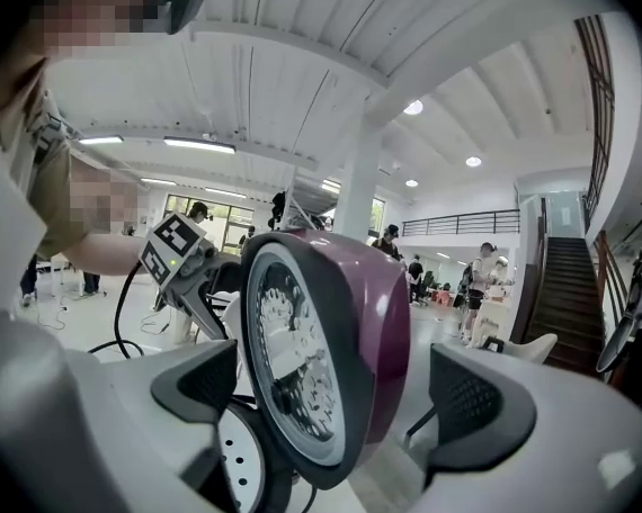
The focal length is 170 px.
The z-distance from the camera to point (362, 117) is 1.32 metres.
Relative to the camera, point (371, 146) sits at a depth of 1.36 metres.
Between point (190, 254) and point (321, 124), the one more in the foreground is point (190, 254).
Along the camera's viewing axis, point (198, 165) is 3.42 metres out.
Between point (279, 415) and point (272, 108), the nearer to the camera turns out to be point (279, 415).
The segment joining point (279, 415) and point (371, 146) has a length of 1.77 metres.
